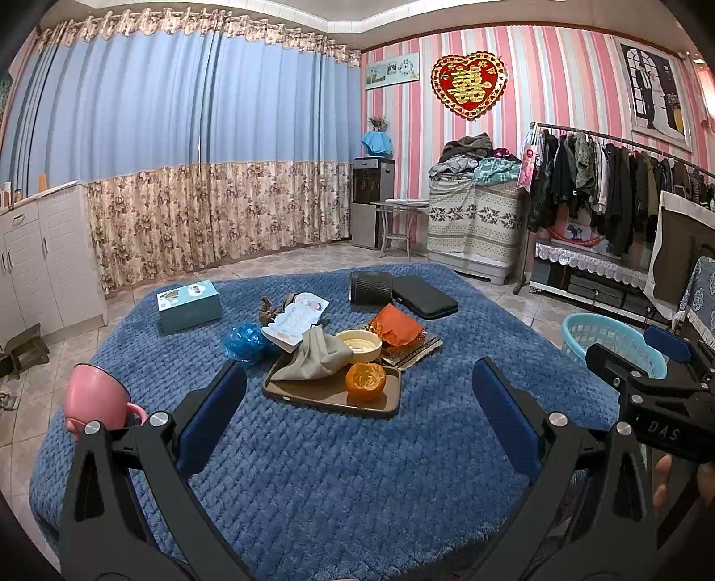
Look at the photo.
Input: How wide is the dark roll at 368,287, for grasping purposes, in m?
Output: To grasp the dark roll at 368,287, the gripper must open about 0.072 m.
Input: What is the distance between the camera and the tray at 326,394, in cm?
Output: The tray at 326,394 appears at a camera distance of 28.0 cm.
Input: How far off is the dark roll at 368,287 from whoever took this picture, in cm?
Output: Along the camera's viewing axis, the dark roll at 368,287 is 47.1 cm out.
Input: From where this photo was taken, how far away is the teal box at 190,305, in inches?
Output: In this image, the depth of the teal box at 190,305 is roughly 15.1 in.
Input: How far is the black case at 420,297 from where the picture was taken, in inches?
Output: The black case at 420,297 is at a depth of 19.5 in.
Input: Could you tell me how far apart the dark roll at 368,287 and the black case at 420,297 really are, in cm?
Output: Going straight from the dark roll at 368,287 to the black case at 420,297 covers 10.1 cm.
